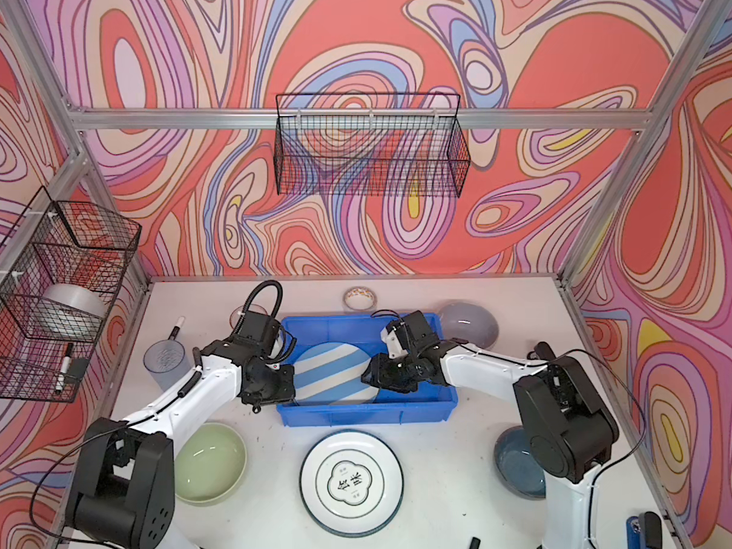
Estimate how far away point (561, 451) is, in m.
0.528
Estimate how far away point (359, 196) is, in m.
1.114
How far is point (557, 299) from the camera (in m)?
1.214
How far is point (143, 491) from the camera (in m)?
0.445
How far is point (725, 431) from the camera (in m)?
0.766
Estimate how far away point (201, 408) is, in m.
0.554
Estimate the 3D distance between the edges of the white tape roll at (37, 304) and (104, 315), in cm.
9.9
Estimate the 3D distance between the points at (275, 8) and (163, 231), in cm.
59.0
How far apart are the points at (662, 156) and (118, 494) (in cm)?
116.0
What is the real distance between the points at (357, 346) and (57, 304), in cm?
61.4
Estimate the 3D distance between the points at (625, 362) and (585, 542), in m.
0.571
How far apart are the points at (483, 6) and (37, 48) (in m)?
0.816
